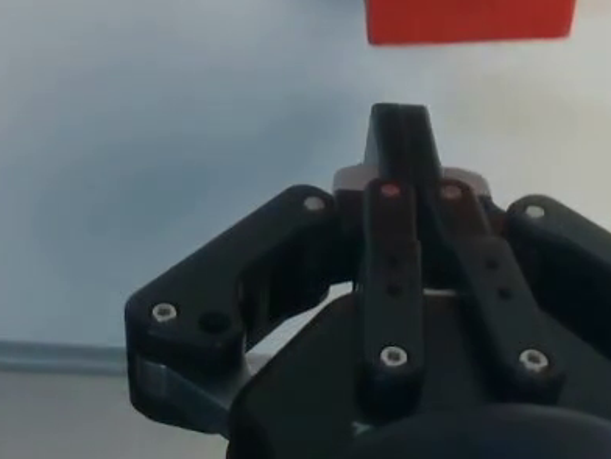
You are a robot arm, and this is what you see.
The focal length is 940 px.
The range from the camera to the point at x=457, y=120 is 12 inches.
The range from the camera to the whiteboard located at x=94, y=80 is 12 inches.
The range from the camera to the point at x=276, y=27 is 11 inches.
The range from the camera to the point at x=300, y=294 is 8 inches.
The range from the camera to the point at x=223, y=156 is 13 inches.
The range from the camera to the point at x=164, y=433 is 17 inches.
